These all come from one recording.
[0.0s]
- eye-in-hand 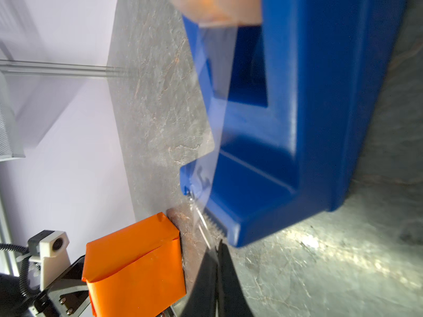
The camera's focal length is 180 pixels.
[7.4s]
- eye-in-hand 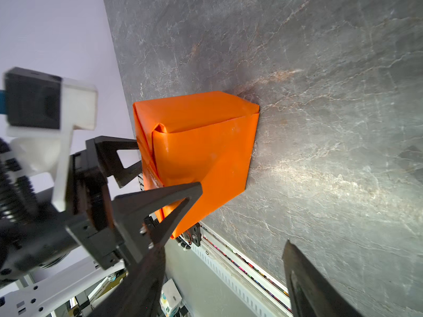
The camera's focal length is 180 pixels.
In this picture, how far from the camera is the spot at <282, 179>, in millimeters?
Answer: 233
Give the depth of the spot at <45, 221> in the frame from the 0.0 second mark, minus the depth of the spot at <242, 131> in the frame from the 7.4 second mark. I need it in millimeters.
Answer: 450
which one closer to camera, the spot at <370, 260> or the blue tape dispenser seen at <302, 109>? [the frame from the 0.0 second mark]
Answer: blue tape dispenser seen at <302, 109>
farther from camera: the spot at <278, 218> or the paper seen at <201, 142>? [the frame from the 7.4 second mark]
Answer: spot at <278, 218>
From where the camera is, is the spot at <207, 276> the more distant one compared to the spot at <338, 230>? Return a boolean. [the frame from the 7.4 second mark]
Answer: True
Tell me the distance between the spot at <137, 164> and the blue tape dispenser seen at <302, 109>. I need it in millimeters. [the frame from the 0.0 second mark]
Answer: 528
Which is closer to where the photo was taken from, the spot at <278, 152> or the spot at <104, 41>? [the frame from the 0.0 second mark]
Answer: spot at <278, 152>
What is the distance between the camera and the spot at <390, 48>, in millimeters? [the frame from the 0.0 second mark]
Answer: 59
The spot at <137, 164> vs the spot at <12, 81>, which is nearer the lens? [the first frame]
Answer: spot at <137, 164>
